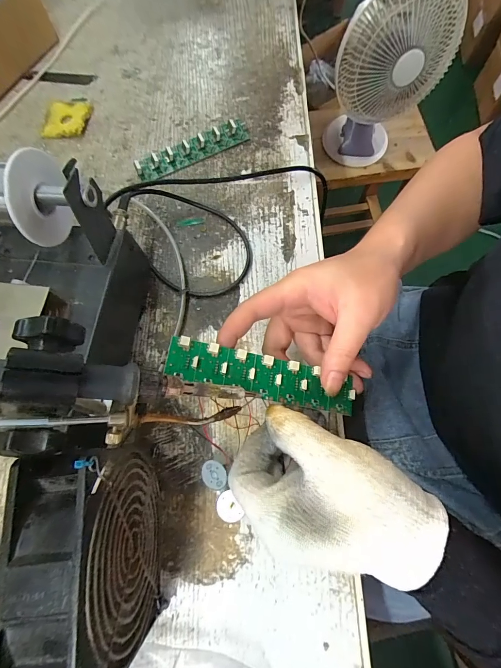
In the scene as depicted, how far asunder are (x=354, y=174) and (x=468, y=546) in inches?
30.10

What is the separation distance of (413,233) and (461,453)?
24.0cm

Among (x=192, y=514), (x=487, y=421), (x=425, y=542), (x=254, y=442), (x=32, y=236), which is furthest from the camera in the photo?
(x=487, y=421)

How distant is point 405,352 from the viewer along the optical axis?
0.40 m

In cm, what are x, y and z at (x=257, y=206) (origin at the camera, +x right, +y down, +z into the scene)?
(0.7, -14.1, 35.4)

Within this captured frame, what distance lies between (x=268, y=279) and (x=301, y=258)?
0.04 meters

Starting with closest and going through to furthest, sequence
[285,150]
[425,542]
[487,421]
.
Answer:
[425,542] < [487,421] < [285,150]

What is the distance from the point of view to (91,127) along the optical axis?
0.40 meters

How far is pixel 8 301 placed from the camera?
225mm

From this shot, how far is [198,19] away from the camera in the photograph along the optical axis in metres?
0.45

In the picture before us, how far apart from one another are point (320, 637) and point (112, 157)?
0.51 m

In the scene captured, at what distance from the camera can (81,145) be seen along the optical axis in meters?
0.40

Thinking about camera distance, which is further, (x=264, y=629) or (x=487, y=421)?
(x=487, y=421)

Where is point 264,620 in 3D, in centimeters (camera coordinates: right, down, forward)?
(1.0, 21.4, 24.0)

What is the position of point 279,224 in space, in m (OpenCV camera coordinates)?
(0.031, -0.118, 0.346)

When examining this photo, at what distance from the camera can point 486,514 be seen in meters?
0.32

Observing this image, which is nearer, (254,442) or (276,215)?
(254,442)

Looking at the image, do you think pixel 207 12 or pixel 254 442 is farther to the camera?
pixel 207 12

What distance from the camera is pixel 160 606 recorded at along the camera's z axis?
24.1 cm

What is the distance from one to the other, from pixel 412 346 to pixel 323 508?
30.2 centimetres

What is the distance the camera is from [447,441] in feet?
1.16

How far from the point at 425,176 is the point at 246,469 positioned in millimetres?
319

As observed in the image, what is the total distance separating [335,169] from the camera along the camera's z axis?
0.75m
